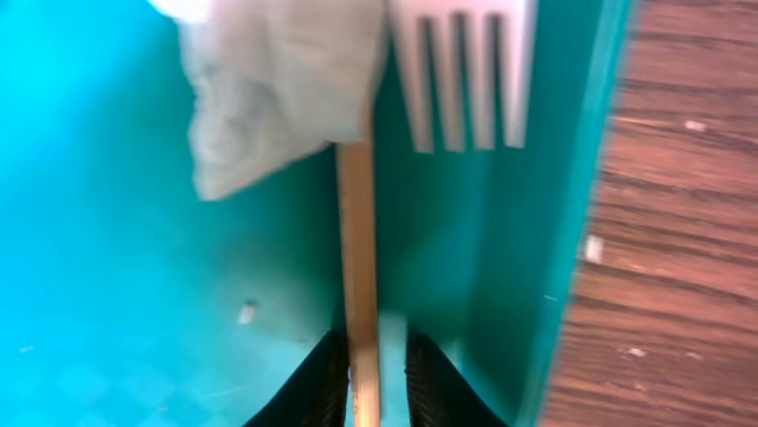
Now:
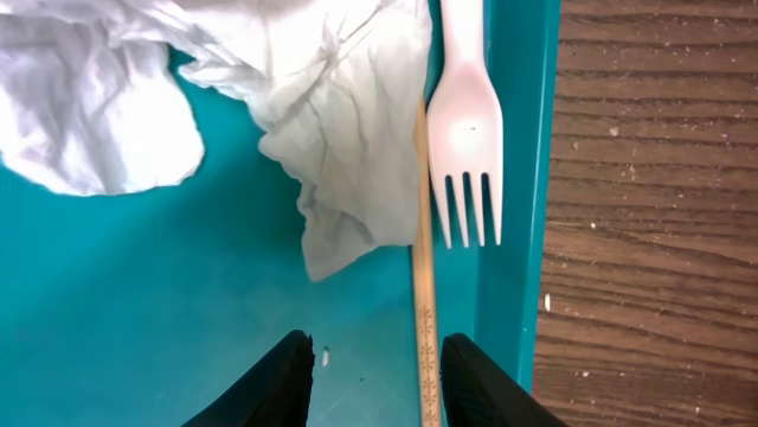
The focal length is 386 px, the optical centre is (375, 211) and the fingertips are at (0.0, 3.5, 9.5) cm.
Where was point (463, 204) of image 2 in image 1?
[450, 71]
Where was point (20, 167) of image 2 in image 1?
out of view
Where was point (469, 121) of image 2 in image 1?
out of view
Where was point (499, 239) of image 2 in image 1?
[518, 138]
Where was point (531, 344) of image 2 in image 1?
[556, 319]
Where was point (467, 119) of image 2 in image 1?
out of view
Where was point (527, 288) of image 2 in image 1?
[565, 231]
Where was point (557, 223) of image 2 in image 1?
[628, 120]
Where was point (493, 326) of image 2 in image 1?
[499, 283]
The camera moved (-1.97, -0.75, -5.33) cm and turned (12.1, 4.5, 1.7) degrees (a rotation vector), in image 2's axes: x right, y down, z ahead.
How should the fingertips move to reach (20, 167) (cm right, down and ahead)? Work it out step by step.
Same point in image 1: out of view, so can't triangulate
Estimated depth ≈ 9.2 cm
Right of the camera ≈ -8.6 cm
Down from the camera ≈ -1.1 cm
Offset = (right, down, depth) − fingertips = (-8.6, -1.1, 9.2) − (0.0, 3.5, 9.5) = (-8.6, -4.6, -0.3) cm
Between the fingers? no
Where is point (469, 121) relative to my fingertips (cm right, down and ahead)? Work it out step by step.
Same point in image 1: out of view, so can't triangulate
Estimated depth ≈ 12.0 cm
Right of the camera = (x − centre x) × depth / focal length = (469 − 375) × 12.0 / 386 = 2.9 cm
Down from the camera = (y − centre y) × depth / focal length = (121 − 211) × 12.0 / 386 = -2.8 cm
Offset = (right, down, depth) − fingertips = (2.9, -2.8, 12.0) − (0.0, 3.5, 9.5) = (2.9, -6.3, 2.5) cm
Between the fingers? no
